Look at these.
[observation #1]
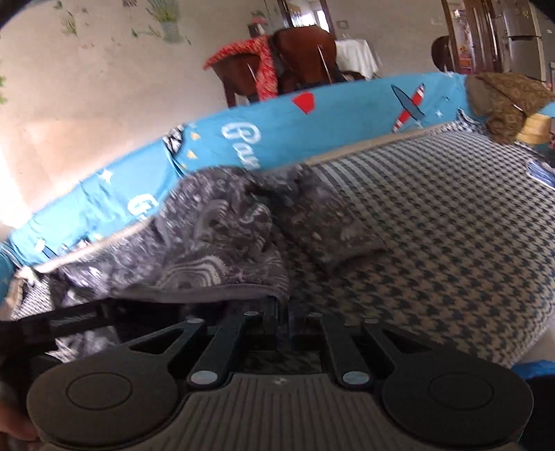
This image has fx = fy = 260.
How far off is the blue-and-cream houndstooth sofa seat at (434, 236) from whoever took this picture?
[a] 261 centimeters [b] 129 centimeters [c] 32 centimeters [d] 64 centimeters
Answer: c
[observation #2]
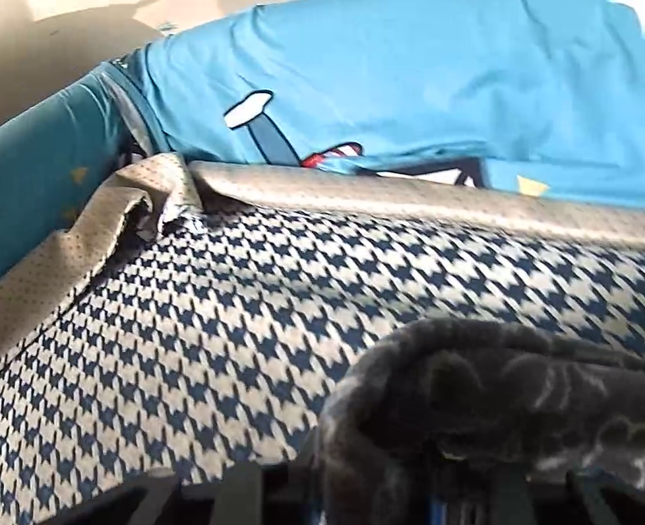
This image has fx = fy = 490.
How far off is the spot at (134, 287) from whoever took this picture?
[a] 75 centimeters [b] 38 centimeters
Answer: b
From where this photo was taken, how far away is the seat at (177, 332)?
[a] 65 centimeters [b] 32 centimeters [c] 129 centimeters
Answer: b
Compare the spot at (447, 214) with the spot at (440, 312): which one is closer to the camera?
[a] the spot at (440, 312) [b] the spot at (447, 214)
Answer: a
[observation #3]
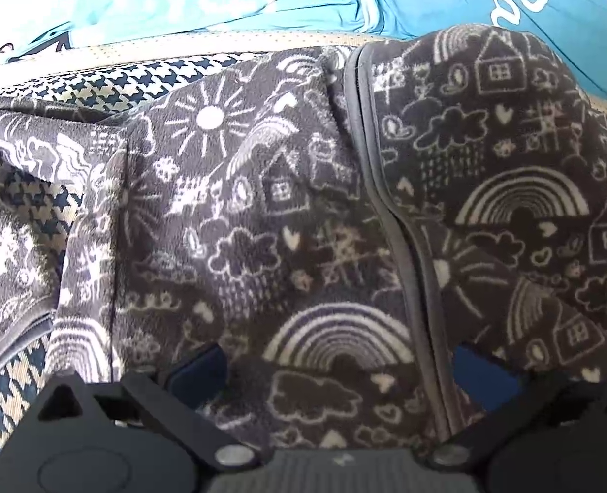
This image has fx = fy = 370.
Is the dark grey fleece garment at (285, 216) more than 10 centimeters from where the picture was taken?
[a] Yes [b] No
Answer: a
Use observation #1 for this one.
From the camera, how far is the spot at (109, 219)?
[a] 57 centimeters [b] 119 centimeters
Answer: a
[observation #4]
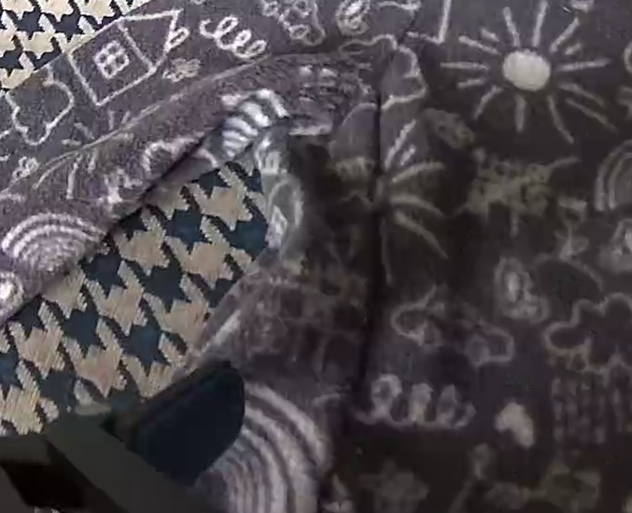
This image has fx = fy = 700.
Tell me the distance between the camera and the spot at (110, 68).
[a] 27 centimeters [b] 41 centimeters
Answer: a
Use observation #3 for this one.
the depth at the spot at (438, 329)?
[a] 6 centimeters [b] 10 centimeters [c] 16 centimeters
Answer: c
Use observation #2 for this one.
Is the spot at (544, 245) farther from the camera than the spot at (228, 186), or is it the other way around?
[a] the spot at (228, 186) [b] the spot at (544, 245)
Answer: a
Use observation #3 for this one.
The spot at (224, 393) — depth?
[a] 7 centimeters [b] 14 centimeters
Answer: b
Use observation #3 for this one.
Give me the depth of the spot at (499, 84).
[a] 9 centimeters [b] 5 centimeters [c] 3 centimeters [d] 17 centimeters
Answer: d
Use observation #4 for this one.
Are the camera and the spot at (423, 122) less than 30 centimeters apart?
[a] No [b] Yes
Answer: b
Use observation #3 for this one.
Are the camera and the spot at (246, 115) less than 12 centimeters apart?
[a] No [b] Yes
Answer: a
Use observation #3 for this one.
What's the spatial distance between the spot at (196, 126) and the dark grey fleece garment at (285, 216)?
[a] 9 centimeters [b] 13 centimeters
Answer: a
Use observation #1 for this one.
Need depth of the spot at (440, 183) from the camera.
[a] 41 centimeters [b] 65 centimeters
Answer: a
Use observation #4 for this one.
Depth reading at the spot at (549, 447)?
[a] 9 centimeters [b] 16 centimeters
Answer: b
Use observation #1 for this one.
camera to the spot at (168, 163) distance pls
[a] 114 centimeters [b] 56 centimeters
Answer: b
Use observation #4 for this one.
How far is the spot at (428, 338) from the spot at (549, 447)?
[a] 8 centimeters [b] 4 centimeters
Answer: b
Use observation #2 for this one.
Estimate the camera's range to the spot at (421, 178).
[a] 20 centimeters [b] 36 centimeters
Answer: b
